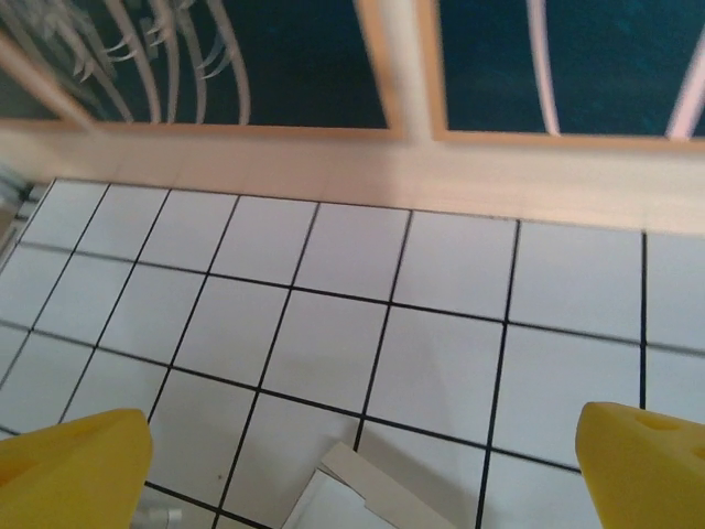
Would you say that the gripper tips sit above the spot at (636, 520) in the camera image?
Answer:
yes
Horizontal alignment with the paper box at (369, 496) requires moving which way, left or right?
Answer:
right
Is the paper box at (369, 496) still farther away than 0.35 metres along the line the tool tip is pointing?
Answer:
no
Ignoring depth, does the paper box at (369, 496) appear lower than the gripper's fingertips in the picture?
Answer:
yes
